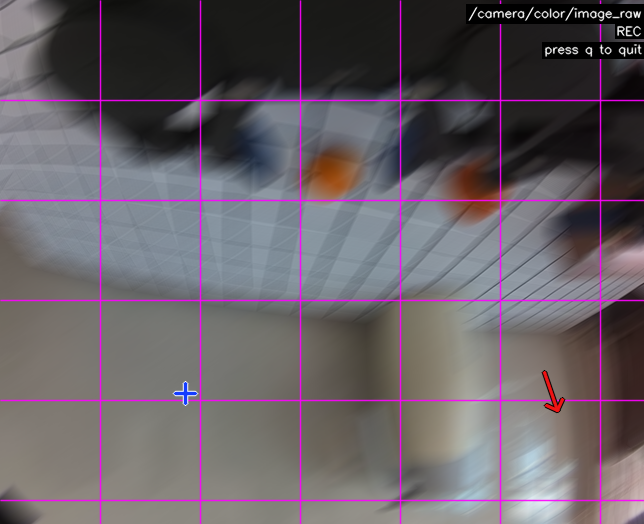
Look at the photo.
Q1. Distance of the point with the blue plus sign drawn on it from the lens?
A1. The camera is 33.5 centimetres from the point with the blue plus sign drawn on it.

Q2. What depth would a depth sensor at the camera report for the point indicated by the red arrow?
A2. 45.1 centimetres, roughly.

